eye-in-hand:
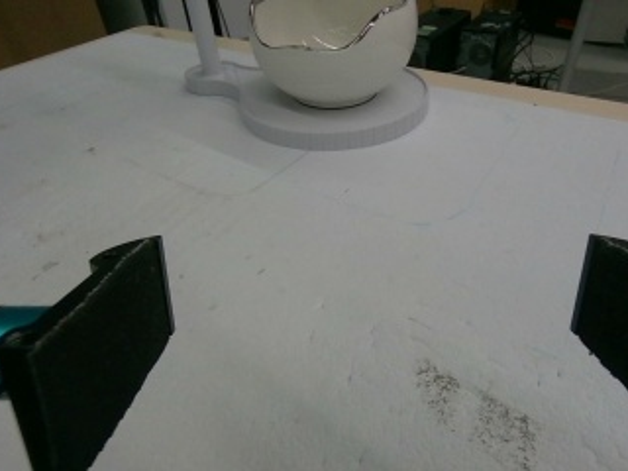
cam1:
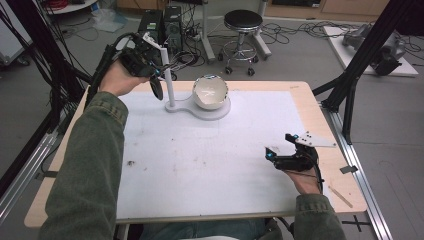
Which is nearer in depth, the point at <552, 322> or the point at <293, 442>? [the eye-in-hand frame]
point at <293, 442>
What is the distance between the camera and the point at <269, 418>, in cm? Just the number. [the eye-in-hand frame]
16.7
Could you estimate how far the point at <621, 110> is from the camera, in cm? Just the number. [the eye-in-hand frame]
33.5
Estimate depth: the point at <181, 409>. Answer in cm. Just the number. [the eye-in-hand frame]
17.4
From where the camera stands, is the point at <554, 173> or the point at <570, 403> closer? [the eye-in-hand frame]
point at <570, 403>
